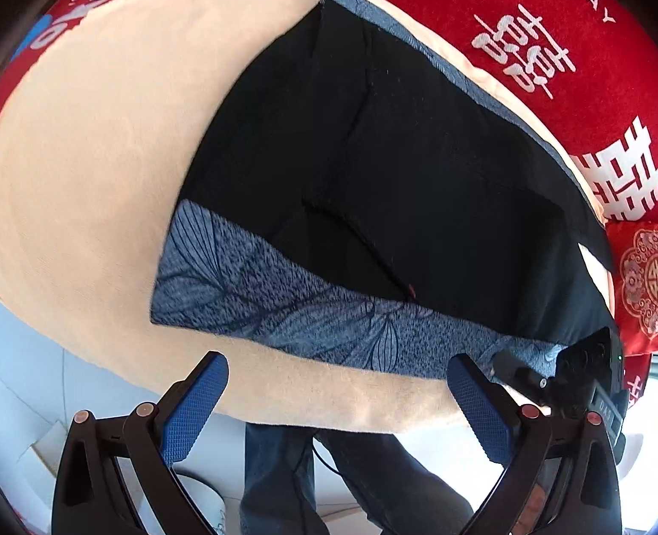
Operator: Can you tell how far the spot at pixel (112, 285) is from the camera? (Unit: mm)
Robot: 126
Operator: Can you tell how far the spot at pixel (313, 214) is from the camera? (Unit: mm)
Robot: 138
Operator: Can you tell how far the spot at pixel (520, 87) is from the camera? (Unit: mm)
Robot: 293
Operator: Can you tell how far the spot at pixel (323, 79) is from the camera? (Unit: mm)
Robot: 148
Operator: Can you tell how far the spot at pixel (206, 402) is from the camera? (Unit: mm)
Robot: 84
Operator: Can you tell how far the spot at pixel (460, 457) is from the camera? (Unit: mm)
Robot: 847
